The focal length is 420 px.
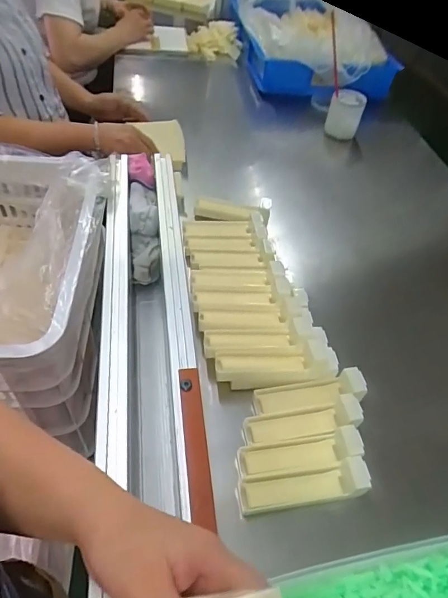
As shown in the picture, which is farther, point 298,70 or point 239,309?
point 298,70

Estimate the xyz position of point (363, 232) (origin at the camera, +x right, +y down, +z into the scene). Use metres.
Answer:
(0.592, -0.281, 1.784)

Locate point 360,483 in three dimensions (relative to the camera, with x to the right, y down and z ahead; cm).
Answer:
(15.0, 20.3, 46.3)

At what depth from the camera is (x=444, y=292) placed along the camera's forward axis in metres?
1.890

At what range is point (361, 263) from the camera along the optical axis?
75.48 inches

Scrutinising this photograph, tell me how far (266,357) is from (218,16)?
1.431 m

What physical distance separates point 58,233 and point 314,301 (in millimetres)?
1683

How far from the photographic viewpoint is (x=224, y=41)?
52.80 inches

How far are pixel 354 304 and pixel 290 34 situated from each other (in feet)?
4.269

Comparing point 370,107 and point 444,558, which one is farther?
point 370,107

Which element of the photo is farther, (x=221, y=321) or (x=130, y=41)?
(x=130, y=41)

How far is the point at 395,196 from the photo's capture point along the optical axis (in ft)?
5.302

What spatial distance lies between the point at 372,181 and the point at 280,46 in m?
0.648

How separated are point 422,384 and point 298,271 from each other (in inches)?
34.27

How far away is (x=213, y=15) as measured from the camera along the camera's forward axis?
1.500 meters

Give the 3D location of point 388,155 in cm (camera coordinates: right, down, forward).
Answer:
(56.3, -49.1, 143.9)

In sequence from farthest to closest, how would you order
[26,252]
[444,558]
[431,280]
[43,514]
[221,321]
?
[431,280]
[221,321]
[26,252]
[444,558]
[43,514]

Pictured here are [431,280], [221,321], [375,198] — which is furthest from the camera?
[431,280]

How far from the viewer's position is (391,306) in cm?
200.4

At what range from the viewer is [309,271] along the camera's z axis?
2017mm

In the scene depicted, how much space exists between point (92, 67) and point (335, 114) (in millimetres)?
786

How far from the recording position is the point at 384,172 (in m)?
1.517

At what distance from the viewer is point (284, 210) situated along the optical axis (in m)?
1.715
